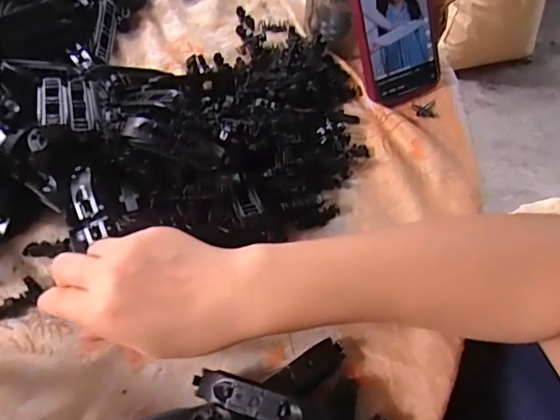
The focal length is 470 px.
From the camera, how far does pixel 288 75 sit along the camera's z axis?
1.409 ft

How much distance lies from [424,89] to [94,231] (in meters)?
0.312

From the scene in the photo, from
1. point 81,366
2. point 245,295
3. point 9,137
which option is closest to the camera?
point 245,295

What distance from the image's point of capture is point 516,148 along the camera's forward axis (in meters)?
1.258

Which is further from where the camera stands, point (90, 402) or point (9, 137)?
point (9, 137)

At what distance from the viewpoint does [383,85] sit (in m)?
0.422

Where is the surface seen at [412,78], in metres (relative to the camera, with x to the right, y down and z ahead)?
(0.120, -0.119, 0.431)

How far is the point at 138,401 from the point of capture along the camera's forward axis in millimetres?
278

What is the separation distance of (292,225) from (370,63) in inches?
6.47

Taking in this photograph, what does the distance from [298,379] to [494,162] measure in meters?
1.152

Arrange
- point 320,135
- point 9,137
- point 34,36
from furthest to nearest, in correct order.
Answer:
point 34,36 > point 320,135 > point 9,137

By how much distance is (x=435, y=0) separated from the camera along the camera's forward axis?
2.366 ft

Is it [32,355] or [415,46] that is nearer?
[32,355]

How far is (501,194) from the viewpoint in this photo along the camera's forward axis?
48.15 inches

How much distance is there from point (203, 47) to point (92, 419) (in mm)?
349

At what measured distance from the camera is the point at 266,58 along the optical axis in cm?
44.2

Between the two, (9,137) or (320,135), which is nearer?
(9,137)

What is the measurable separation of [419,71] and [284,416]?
32.2 centimetres

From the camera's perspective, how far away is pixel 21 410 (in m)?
0.272

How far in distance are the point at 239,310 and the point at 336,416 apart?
0.084 meters

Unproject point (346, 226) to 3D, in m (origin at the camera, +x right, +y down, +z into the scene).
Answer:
(0.050, 0.013, 0.361)

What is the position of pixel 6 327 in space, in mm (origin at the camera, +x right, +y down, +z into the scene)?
(-176, 75, 301)

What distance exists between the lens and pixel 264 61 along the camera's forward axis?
44.2cm
